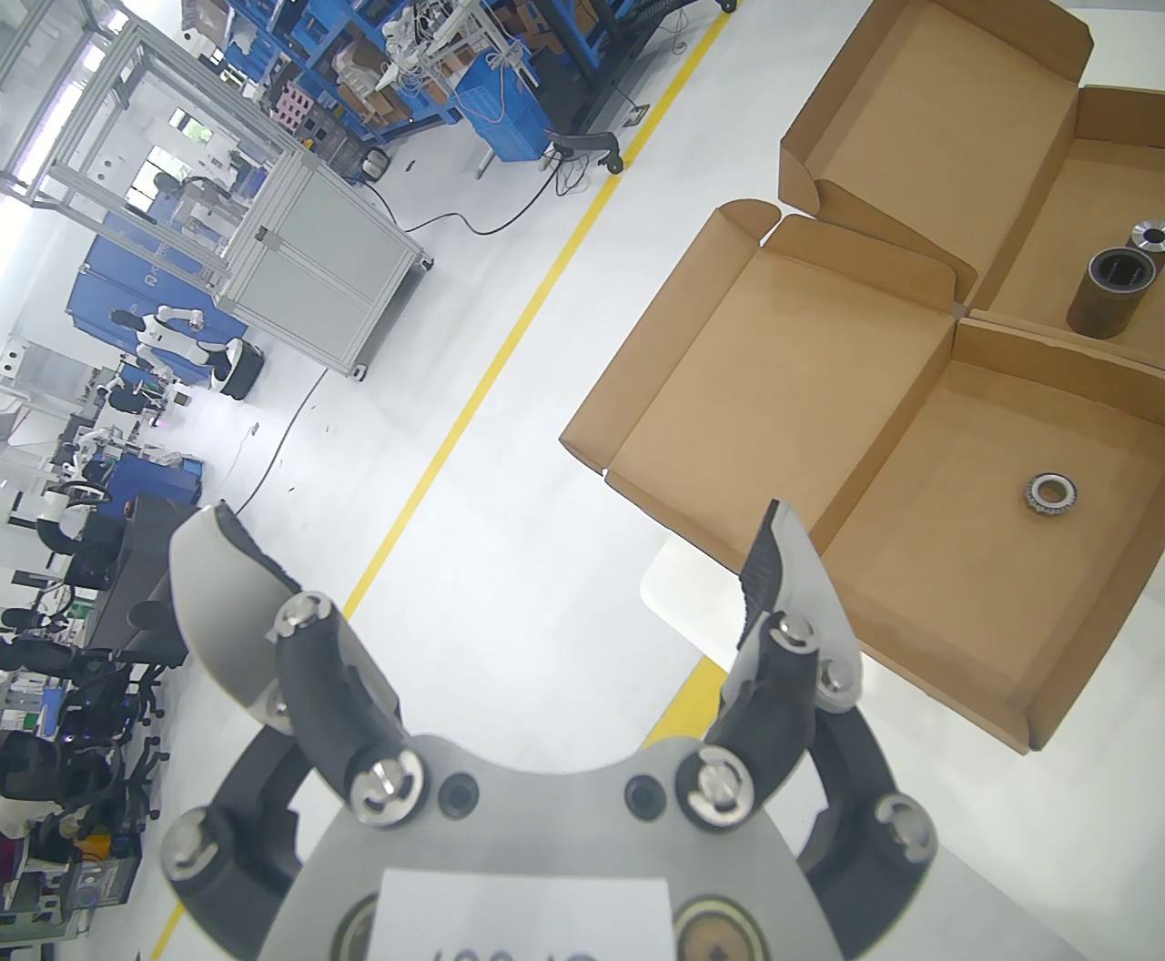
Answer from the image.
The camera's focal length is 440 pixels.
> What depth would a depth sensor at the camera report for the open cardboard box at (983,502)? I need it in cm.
37.8
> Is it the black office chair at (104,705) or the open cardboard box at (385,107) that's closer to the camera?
black office chair
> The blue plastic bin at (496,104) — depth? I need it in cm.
204.1
